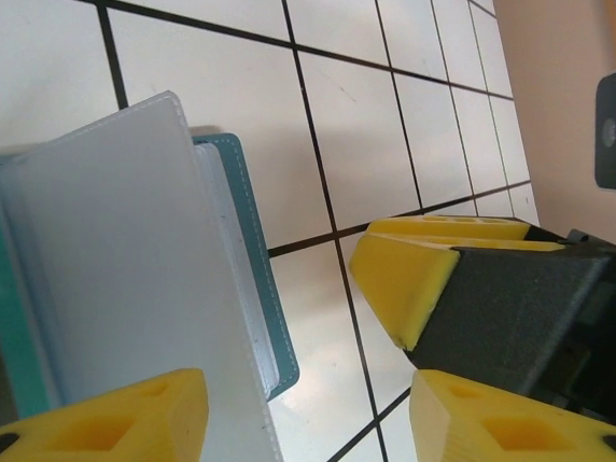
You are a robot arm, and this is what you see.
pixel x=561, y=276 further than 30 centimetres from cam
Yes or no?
No
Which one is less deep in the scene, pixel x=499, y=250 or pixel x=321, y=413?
Pixel x=499, y=250
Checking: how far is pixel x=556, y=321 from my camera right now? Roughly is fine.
Around 11 centimetres
